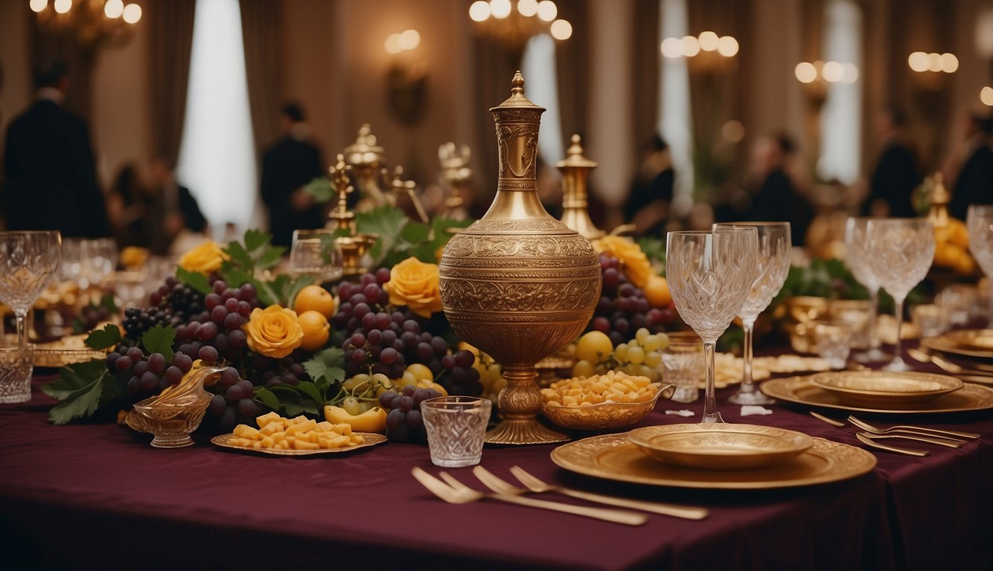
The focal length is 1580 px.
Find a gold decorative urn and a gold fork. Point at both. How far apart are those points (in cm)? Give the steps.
Gold decorative urn: at (519, 276), depth: about 166.2 cm
Gold fork: at (528, 502), depth: about 142.9 cm
Difference across the image: about 20.5 cm
Depth difference = 166.2 - 142.9 = 23.3 cm
Distance = sqrt(difference across the image^2 + depth difference^2) = sqrt(20.5^2 + 23.3^2) = 31.0 cm
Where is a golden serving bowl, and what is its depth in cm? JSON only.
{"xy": [603, 413], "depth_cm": 170.3}
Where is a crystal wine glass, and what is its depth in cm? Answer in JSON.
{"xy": [711, 288], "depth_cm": 172.0}
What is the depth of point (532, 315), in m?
1.673
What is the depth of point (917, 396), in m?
1.846
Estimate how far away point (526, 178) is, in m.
1.741
